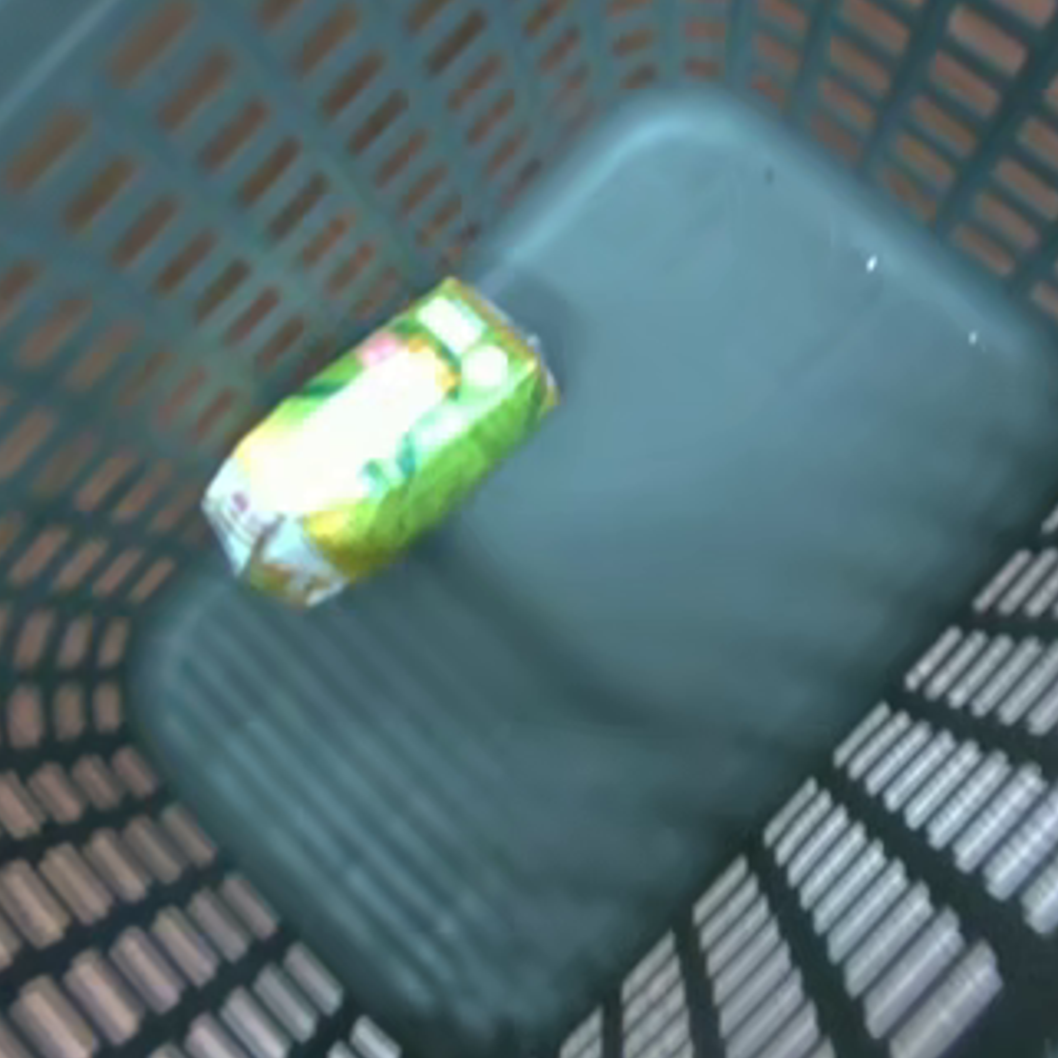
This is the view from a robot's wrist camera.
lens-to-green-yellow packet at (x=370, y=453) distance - 391 mm
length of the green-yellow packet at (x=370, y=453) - 142 mm
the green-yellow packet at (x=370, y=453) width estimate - 70 mm
